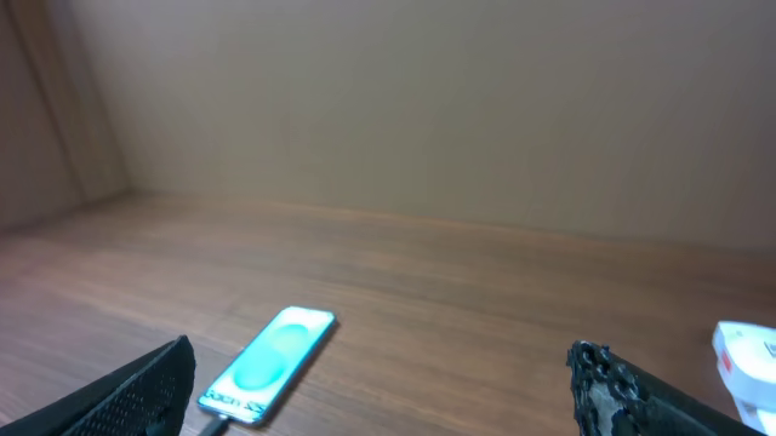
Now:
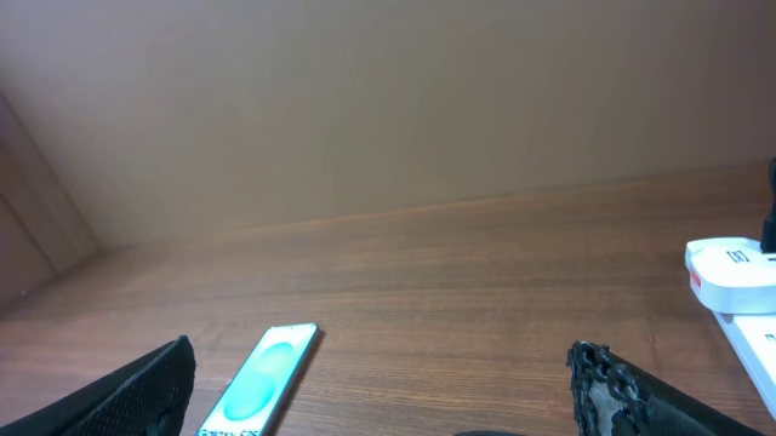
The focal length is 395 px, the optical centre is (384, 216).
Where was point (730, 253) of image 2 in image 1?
[767, 345]
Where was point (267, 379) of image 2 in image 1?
[279, 357]
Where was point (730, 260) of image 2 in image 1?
[767, 353]
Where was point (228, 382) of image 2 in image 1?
[241, 349]
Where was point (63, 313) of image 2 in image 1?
[89, 243]
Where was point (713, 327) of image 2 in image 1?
[731, 415]
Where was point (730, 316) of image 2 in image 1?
[754, 409]
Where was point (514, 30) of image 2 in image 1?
[588, 74]
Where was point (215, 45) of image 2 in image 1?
[290, 21]
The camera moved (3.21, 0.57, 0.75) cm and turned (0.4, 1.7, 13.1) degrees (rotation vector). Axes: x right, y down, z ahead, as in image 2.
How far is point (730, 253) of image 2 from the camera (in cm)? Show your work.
Match in image 1: (767, 345)
Lens distortion: small
Corrected for the turn = (767, 345) rotated by (-0.4, -1.7, -13.1) degrees = (764, 258)
Shift in x = 764 - 730 = 34 px
Pixels from centre = 764 - 384 = 380 px
Depth = (focal length * move right - pixels from centre * move ahead) / shift = (395 * 3.21 - 380 * 0.75) / 34 = (1267.95 - 285) / 34 = 982.95 / 34 = 28.9 cm
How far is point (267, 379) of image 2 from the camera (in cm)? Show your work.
Match in image 1: (279, 357)
Lens distortion: small
Corrected for the turn = (279, 357) rotated by (-0.4, -1.7, -13.1) degrees = (302, 383)
Shift in x = 302 - 267 = 35 px
Pixels from centre = 302 - 384 = -82 px
Depth = (focal length * move right - pixels from centre * move ahead) / shift = (395 * 3.21 - (-82) * 0.75) / 35 = (1267.95 - (-61.5)) / 35 = 1329.45 / 35 = 38.0 cm
